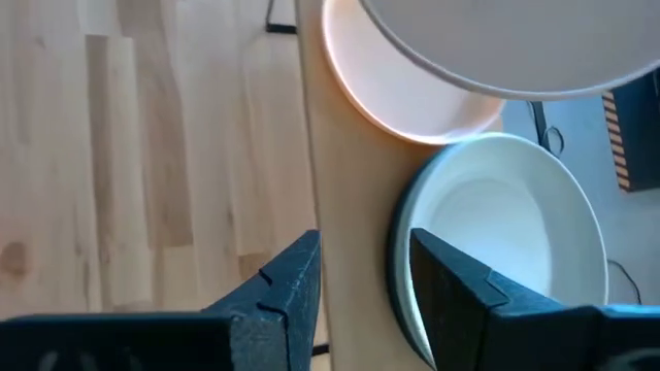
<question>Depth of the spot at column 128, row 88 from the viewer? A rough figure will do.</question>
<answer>353 millimeters.</answer>
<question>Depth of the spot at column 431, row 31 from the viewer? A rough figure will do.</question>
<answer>181 millimeters.</answer>
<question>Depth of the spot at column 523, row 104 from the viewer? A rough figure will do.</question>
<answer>1703 millimeters.</answer>
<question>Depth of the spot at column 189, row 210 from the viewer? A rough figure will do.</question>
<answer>360 millimeters.</answer>
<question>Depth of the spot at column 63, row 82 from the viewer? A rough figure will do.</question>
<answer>333 millimeters.</answer>
